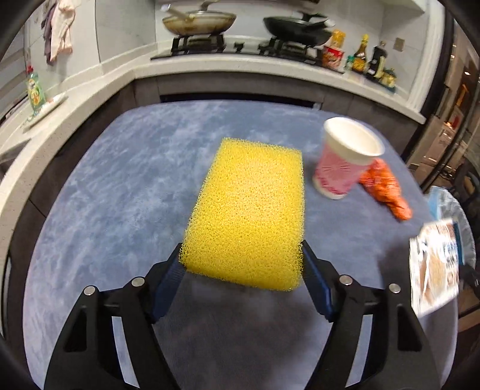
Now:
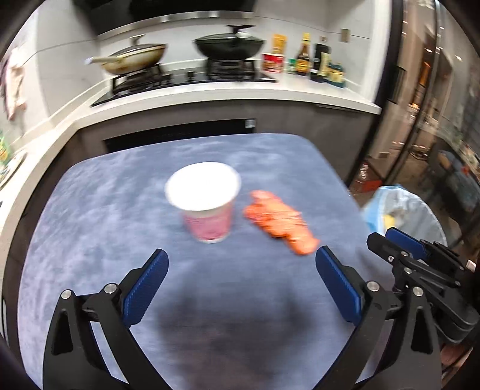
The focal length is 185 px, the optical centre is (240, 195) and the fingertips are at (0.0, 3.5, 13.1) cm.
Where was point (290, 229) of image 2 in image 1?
[398, 196]
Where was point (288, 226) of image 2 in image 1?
[397, 193]
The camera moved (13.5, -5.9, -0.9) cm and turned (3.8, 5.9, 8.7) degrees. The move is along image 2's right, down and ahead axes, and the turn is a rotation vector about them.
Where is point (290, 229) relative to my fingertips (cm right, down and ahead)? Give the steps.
In image 1: (398, 196)
Lens distortion: too large to triangulate
Depth: about 21.9 cm
Right of the camera: about 6.2 cm
Down from the camera: about 4.3 cm
From the fingertips = (right, down, depth) - fingertips = (6.2, 4.3, 21.9) - (0.0, 3.5, 13.1) = (6.2, 0.8, 8.8) cm
Between the fingers? no
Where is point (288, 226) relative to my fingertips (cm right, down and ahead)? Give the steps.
In image 1: (397, 193)
Lens distortion: too large to triangulate
Depth: about 21.7 cm
Right of the camera: about 5.8 cm
Down from the camera: about 3.9 cm
From the fingertips = (right, down, depth) - fingertips = (5.8, 3.9, 21.7) - (0.0, 3.5, 13.1) = (5.8, 0.4, 8.6) cm
Between the fingers? no
